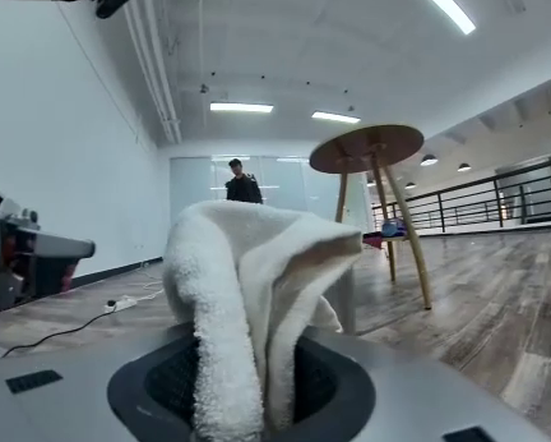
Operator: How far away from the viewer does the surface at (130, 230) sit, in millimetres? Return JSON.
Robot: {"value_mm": 2218}
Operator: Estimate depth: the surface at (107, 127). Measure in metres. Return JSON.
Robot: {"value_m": 1.598}
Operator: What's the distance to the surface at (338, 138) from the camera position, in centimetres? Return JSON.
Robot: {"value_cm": 77.0}
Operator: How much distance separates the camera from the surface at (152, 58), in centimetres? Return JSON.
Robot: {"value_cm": 177.4}
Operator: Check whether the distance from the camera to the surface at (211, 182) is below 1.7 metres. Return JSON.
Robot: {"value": false}
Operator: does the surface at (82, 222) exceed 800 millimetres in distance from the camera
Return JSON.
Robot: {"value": true}
